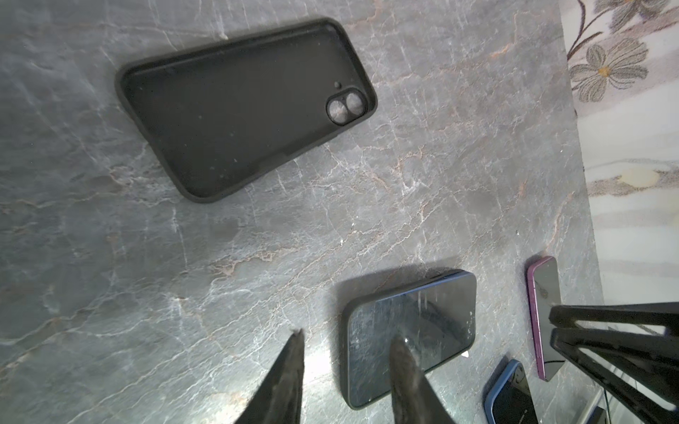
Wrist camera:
**Work out how long the black case located at (242, 110) is. Give it in centimetres.**
15.4 cm.

